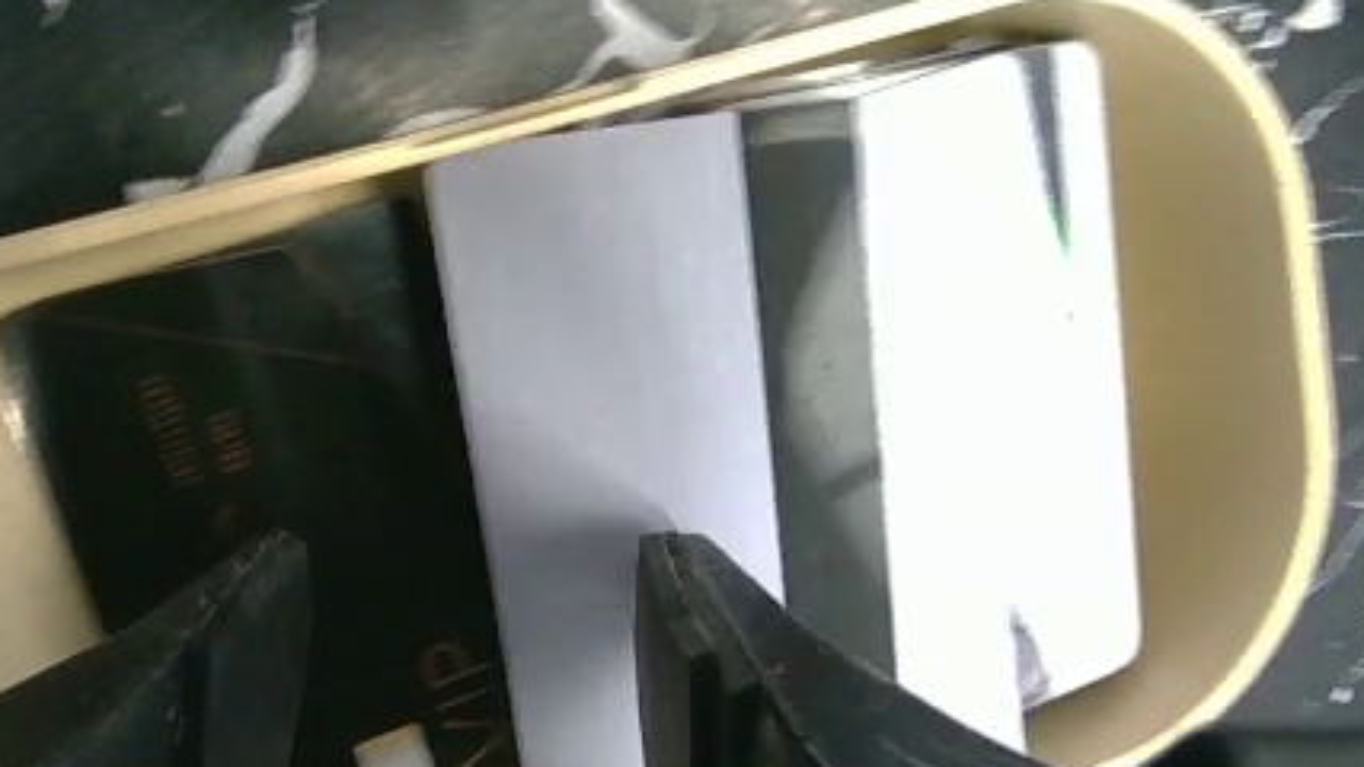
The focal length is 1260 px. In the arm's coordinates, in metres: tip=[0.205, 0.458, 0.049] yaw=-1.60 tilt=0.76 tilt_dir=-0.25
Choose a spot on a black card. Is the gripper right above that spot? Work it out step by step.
Black card: pixel (250, 391)
Spot straight below the gripper: (443, 515)
Gap right in the image ≈ -0.025 m
Gap up in the image ≈ 0.017 m
Image right, in the arm's axes = (cos(yaw), sin(yaw)) = (cos(-1.60), sin(-1.60)) = (-0.029, -1.000)
Image up, in the arm's axes = (-sin(yaw), cos(yaw)) = (1.000, -0.029)
Move = gap right × image right + gap up × image up = -0.025 × (-0.029, -1.000) + 0.017 × (1.000, -0.029) = (0.018, 0.025) m
Goal = tip + move = (0.205, 0.458) + (0.018, 0.025) = (0.223, 0.483) m
Distance to move = √(0.018² + 0.025²) = 0.031 m
Lined up (within 0.02 m)? 0.031 ≥ 0.02, so no
